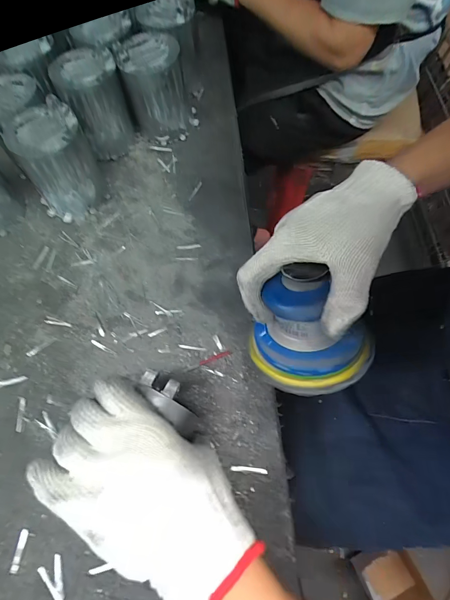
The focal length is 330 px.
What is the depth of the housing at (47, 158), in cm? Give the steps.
Edge pixels: (26, 108), (92, 208)
Actual span ≈ 16.1 cm
Span in the image = √((92 - 26)² + (208 - 108)²) = 120 px
Distance = focal length · actual span / span in the image = 330 · 16.1 / 120 = 44.3 cm
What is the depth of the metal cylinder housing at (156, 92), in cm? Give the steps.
Edge pixels: (141, 32), (171, 139)
Actual span ≈ 16.4 cm
Span in the image = √((171 - 141)² + (139 - 32)²) = 111 px
Distance = focal length · actual span / span in the image = 330 · 16.4 / 111 = 48.8 cm
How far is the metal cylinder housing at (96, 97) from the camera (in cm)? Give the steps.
Edge pixels: (73, 49), (118, 157)
Actual span ≈ 17.0 cm
Span in the image = √((118 - 73)² + (157 - 49)²) = 117 px
Distance = focal length · actual span / span in the image = 330 · 17.0 / 117 = 47.9 cm
